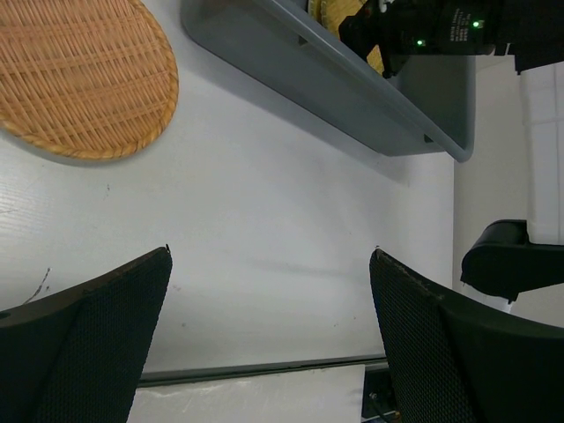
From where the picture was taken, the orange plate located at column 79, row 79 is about 30 cm away.
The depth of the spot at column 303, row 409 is 46 cm.
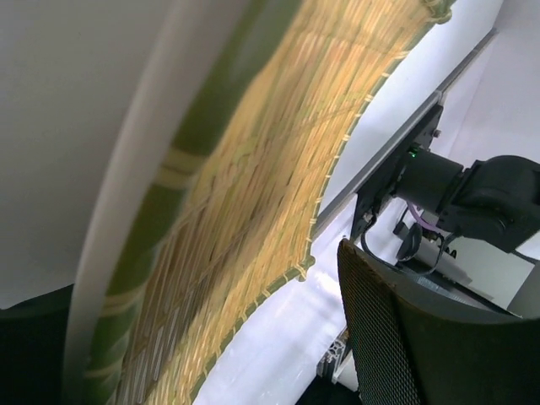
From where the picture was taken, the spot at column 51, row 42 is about 8 cm away.
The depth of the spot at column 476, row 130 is 60 cm.
